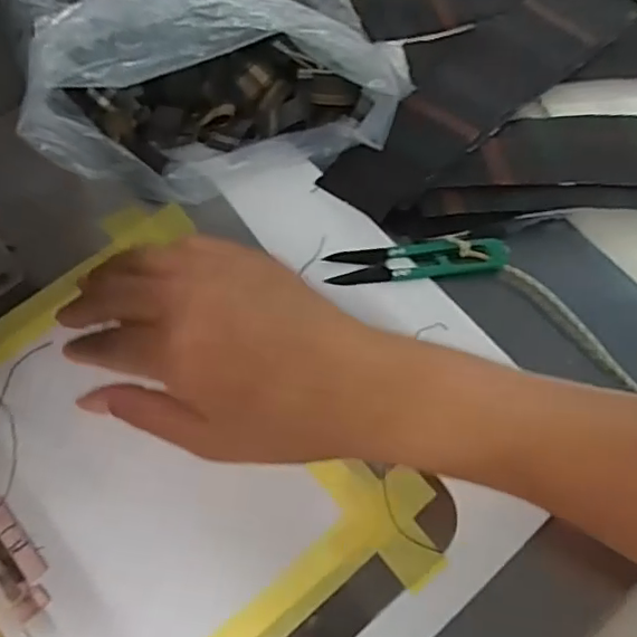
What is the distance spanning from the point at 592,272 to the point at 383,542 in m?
0.210

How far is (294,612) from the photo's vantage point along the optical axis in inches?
11.54

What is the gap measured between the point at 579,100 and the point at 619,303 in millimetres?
154

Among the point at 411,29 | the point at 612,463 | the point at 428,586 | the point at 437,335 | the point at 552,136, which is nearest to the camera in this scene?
the point at 612,463

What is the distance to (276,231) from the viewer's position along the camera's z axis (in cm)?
38.1

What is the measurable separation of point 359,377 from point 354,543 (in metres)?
0.110

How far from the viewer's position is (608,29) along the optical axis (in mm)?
466

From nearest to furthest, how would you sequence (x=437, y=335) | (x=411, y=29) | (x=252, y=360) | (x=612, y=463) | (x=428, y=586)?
(x=252, y=360), (x=612, y=463), (x=428, y=586), (x=437, y=335), (x=411, y=29)

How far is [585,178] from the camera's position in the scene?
39.6 cm

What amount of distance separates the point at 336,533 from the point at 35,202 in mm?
268

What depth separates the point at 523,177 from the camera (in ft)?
1.287

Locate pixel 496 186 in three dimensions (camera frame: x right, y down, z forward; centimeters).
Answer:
(10.7, -7.9, 38.9)

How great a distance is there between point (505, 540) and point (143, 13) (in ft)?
1.064

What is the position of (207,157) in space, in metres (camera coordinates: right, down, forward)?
(-0.070, -0.100, 0.395)

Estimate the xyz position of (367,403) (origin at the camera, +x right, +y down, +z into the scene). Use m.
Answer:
(0.019, 0.033, 0.243)

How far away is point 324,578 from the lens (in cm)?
30.0

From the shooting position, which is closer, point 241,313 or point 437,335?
point 241,313

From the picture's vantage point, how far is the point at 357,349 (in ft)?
0.796

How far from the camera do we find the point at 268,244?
14.82 inches

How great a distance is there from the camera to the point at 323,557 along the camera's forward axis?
303 mm

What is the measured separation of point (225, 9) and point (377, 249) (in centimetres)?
15.0

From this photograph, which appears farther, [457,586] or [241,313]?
[457,586]
